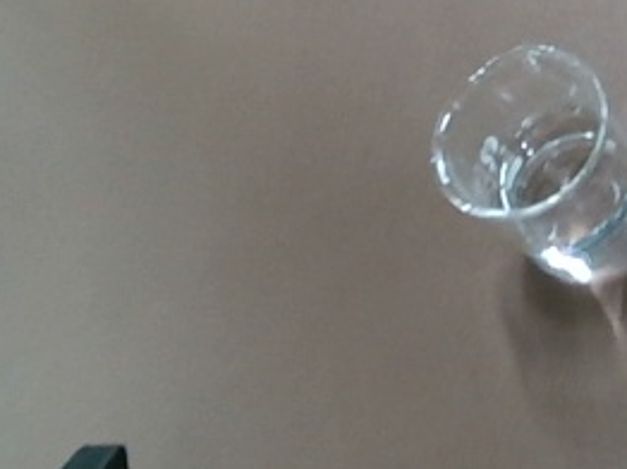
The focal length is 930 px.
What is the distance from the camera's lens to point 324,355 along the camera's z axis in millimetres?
309

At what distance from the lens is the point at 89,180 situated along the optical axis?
1.347 ft

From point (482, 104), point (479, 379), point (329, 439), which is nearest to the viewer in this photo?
point (482, 104)

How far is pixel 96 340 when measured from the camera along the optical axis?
371mm

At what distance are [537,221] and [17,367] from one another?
9.47 inches

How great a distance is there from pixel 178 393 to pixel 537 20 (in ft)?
0.588

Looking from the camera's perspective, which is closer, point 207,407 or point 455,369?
point 455,369

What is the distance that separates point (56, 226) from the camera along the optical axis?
1.349 feet

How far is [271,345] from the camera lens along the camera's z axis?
324 millimetres

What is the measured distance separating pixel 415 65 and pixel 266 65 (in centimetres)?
7.1

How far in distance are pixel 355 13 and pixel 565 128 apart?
0.132m

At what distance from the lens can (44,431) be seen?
36.9 cm

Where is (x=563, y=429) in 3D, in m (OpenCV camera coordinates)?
(0.069, 0.054, 0.255)

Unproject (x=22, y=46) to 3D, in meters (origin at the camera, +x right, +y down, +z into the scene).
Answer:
(-0.142, -0.094, 0.480)

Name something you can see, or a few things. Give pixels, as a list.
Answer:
- glass [544, 161]

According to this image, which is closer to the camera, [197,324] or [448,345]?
[448,345]

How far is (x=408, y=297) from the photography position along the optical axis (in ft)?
0.982

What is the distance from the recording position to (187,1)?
42.1cm
